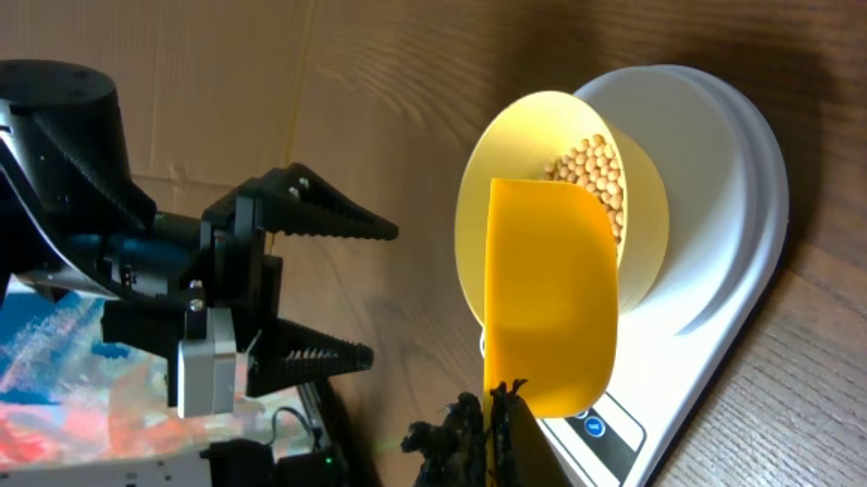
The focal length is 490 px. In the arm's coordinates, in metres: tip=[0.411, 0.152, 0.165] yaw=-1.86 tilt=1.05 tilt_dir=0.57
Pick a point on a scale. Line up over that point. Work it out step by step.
Scale: at (689, 118)
Going straight down, the gripper lands at: (818, 396)
Error right in the picture ≈ -0.021 m
Error up in the picture ≈ 0.117 m
Picture right, in the arm's axes = (cos(yaw), sin(yaw)) = (cos(-1.86), sin(-1.86)) = (-0.285, -0.958)
Picture up, in the arm's axes = (-sin(yaw), cos(yaw)) = (0.958, -0.285)
Move = error right · picture right + error up · picture up = -0.021 · (-0.285, -0.958) + 0.117 · (0.958, -0.285) = (0.118, -0.013) m
Target = tip + move = (0.411, 0.152) + (0.118, -0.013) = (0.529, 0.139) m
Distance to move = √(0.118² + (-0.013)²) = 0.119 m
Lined up before the move (within 0.02 m)? 0.119 ≥ 0.02, so no
